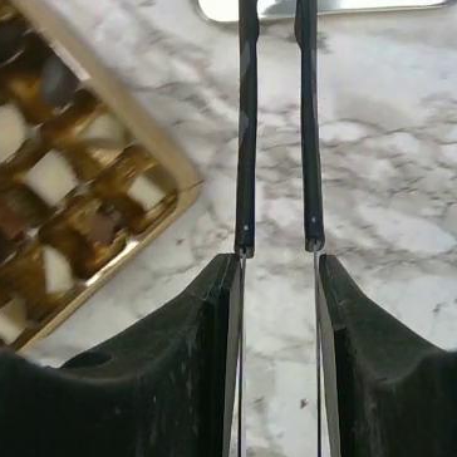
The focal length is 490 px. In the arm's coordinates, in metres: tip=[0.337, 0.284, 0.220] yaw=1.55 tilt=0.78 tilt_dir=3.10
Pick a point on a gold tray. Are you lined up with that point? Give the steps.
Gold tray: at (38, 178)
Where the gripper would land if lowered straight down: (287, 205)
Offset right in the image ≈ -0.159 m
Offset up in the image ≈ 0.022 m
Image right, in the arm's axes = (cos(yaw), sin(yaw)) = (cos(1.55), sin(1.55)) = (0.021, 1.000)
Image up, in the arm's axes = (-sin(yaw), cos(yaw)) = (-1.000, 0.021)
Move = offset right × image right + offset up × image up = -0.159 × (0.021, 1.000) + 0.022 × (-1.000, 0.021) = (-0.025, -0.159) m
New position = tip + move = (0.337, 0.284) + (-0.025, -0.159) = (0.312, 0.125) m
Length of the move = √((-0.025)² + (-0.159)²) = 0.161 m
Lined up (within 0.02 m)? 0.161 ≥ 0.02, so no
